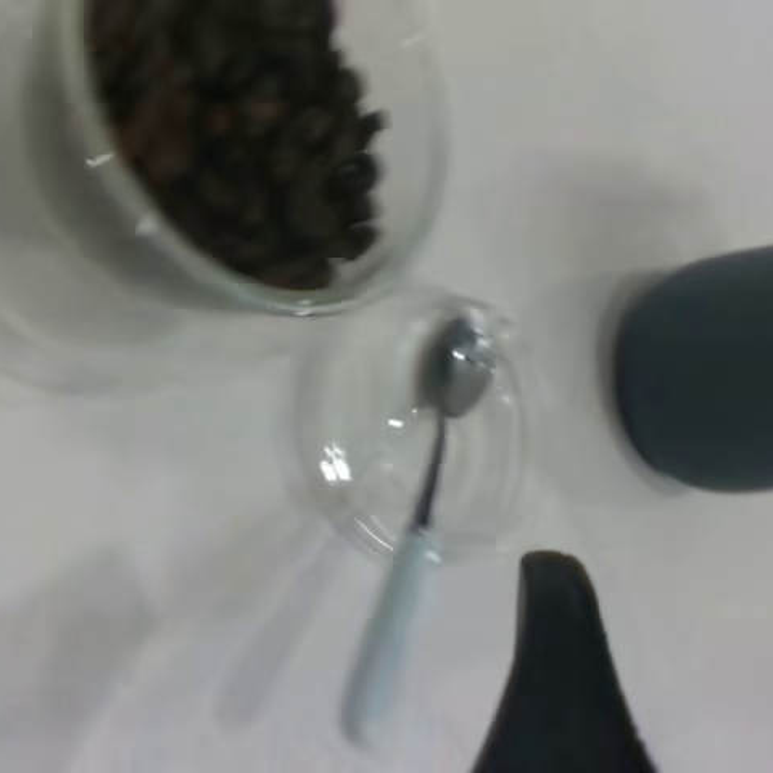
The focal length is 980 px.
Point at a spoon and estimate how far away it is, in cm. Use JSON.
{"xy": [459, 361], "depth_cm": 32.6}
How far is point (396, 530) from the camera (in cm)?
29.9
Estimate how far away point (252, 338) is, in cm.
27.3
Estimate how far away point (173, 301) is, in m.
0.257
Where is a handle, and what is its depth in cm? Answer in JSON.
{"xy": [369, 701], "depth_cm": 28.5}
